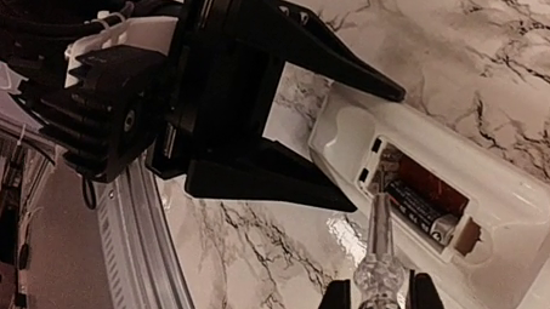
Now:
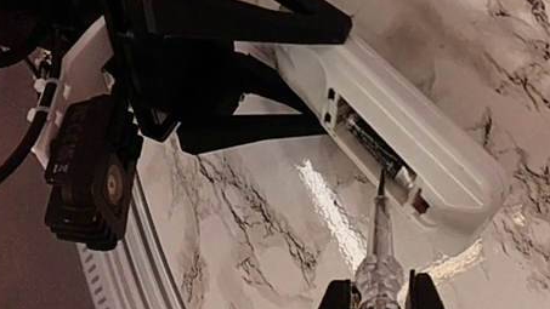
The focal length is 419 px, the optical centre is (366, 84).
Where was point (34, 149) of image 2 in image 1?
moved
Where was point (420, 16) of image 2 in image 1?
[405, 33]
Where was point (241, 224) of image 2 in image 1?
[263, 262]
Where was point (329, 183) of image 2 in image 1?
hidden
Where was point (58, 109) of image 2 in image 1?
moved
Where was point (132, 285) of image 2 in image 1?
out of view
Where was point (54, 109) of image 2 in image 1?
moved
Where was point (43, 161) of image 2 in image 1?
moved
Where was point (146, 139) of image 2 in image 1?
[178, 204]
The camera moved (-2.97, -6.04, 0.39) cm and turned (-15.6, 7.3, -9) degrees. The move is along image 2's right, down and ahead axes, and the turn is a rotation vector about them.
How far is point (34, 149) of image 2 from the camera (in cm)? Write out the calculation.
Same point in image 1: it moved, so can't triangulate
Depth ≈ 11.5 cm
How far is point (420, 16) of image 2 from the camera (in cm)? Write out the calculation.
Same point in image 1: (405, 33)
Lens distortion: small
Corrected for the turn = (405, 33) rotated by (15.6, -7.3, 9) degrees = (370, -86)
Disparity in y = -86 - 16 = -102 px
Pixels from centre = -86 - 84 = -170 px
Depth = (focal length · move down - pixels from centre · move ahead) / disparity = (419 · (-6.04) - (-170) · 0.39) / (-102) = (-2530.76 - (-66.3)) / (-102) = -2464.46 / (-102) = 24.2 cm
